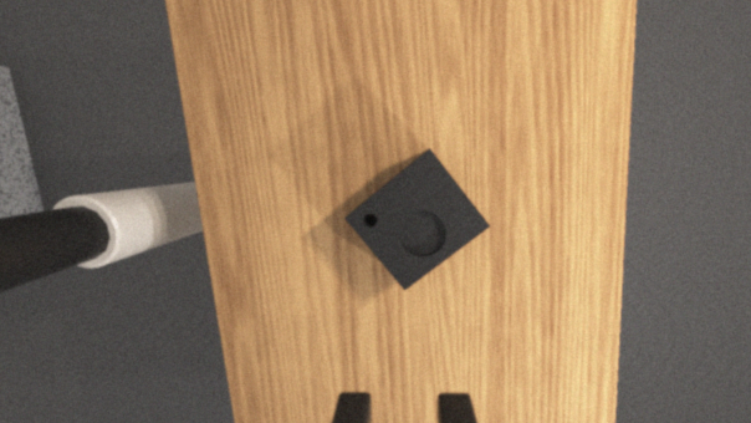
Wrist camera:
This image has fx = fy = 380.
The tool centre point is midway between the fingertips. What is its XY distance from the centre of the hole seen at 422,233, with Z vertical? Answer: About 2.1 cm.
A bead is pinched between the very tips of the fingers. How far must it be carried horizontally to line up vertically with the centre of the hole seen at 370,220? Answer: About 4.4 cm.
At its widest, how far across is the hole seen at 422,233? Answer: About 5.1 cm.
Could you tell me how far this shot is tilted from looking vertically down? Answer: About 10 deg.
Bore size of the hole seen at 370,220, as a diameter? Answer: About 1.5 cm.
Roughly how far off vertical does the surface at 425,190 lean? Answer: About 90 deg.
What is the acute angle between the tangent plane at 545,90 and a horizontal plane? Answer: About 0 deg.
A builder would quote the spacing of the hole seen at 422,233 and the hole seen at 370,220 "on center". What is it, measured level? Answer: About 5.9 cm.
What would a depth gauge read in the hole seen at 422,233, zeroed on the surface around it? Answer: About 0.7 cm.
